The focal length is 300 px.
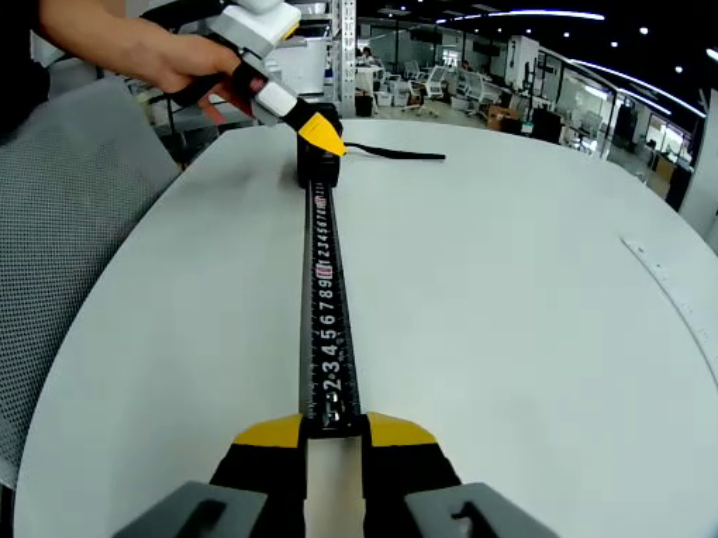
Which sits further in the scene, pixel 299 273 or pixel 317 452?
pixel 299 273

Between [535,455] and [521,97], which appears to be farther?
[521,97]

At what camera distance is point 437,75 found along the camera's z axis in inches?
168.92

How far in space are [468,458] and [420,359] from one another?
6.1 cm

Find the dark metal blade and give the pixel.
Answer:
(328, 309)

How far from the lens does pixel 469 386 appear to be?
0.470 feet

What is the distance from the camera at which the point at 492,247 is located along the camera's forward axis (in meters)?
0.24

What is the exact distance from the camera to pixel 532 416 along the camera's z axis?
12.7 cm

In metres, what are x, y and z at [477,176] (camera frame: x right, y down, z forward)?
(0.160, -0.123, 0.365)

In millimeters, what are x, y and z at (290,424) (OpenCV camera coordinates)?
(-23, 53, 91)

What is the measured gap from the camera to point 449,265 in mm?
219

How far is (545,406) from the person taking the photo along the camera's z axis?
13.1cm

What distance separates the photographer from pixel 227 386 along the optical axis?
0.14m

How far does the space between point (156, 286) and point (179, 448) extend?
0.13 meters

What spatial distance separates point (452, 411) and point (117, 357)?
20.0cm

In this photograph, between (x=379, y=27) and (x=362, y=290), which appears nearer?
(x=362, y=290)

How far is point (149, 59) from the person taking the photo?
166 millimetres

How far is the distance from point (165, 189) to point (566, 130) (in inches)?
227.83
